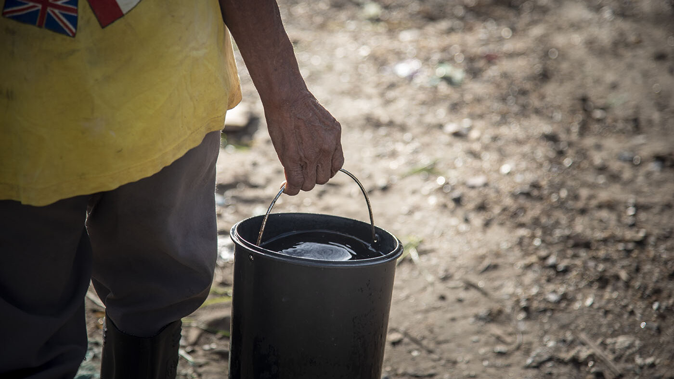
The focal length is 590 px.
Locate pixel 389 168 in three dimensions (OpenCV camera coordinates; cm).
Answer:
(33, -13, 363)

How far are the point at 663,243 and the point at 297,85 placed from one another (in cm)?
218

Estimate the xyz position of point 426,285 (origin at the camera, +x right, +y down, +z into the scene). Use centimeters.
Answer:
(40, 43, 264)

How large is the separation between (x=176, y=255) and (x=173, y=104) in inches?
13.8

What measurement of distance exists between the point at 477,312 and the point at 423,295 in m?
0.25

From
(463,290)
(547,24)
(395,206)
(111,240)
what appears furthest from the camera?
(547,24)

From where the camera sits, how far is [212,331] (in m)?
2.24

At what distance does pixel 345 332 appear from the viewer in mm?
1464

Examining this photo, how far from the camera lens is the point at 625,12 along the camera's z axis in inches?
217

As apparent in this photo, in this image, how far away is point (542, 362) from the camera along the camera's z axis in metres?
2.18

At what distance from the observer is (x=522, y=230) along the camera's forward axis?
2.95 m

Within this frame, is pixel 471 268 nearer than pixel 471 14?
Yes

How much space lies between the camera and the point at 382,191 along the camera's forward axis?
339 centimetres

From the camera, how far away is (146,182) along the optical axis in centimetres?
123

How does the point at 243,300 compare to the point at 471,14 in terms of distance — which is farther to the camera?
the point at 471,14

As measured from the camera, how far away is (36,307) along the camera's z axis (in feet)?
3.93

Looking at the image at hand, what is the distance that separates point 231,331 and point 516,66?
3901 millimetres

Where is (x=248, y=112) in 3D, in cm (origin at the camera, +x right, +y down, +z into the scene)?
(-62, -54, 415)

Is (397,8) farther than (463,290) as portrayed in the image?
Yes

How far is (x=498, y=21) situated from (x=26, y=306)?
5.38 metres

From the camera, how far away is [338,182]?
11.3 feet

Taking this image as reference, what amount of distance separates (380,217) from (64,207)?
2127 millimetres

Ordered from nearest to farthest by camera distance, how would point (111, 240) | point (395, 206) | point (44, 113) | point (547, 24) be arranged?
point (44, 113) < point (111, 240) < point (395, 206) < point (547, 24)
